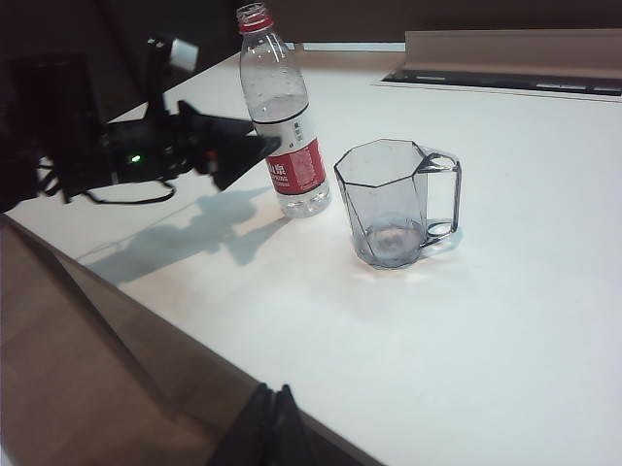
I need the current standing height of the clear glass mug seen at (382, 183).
The clear glass mug seen at (382, 183) stands 103 millimeters high.
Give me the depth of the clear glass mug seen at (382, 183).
Measured from the camera, the clear glass mug seen at (382, 183) is 428 millimeters away.
